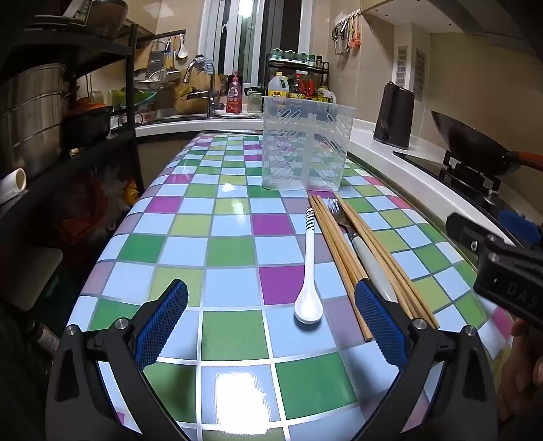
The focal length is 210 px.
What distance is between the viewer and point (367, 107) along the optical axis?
0.89 meters

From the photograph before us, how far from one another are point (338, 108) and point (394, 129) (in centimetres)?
51.7

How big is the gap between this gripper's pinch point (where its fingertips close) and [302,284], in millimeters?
65

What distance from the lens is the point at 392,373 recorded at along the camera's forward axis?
105 mm

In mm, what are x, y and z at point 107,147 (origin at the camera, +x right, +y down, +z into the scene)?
(-572, -255, 524)

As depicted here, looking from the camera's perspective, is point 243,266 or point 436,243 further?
point 436,243

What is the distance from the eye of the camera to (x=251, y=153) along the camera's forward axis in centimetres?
52.5

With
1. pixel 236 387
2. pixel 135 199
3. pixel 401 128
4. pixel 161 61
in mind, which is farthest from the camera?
pixel 161 61

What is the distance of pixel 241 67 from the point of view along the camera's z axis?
117.9 cm

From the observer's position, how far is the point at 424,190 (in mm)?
314

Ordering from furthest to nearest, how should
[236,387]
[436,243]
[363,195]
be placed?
1. [363,195]
2. [436,243]
3. [236,387]

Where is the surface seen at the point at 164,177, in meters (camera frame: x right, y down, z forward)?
(-0.206, -0.082, 0.356)

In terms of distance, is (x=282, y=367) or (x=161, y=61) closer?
(x=282, y=367)

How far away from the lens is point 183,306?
0.10 meters

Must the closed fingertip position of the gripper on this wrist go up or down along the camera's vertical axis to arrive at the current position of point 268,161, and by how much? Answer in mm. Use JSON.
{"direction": "up", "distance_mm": 131}

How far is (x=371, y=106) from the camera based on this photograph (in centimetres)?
89.2

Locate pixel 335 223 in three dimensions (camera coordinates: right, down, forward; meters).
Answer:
(0.083, 0.004, 0.265)

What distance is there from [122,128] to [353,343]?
3.450 feet

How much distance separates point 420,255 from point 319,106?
0.859 feet

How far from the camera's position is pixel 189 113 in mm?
1150

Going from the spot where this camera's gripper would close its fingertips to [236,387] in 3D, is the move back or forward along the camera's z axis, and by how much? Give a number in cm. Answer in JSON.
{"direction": "back", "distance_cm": 2.9}

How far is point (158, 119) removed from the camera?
3.564 feet

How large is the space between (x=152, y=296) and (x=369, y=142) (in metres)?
0.73

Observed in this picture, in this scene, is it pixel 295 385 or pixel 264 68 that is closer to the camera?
pixel 295 385

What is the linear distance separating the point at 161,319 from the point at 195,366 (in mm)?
68

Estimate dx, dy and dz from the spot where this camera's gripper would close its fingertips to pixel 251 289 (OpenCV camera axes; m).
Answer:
(-0.018, 0.025, 0.045)

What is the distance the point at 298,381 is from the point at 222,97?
4.714ft
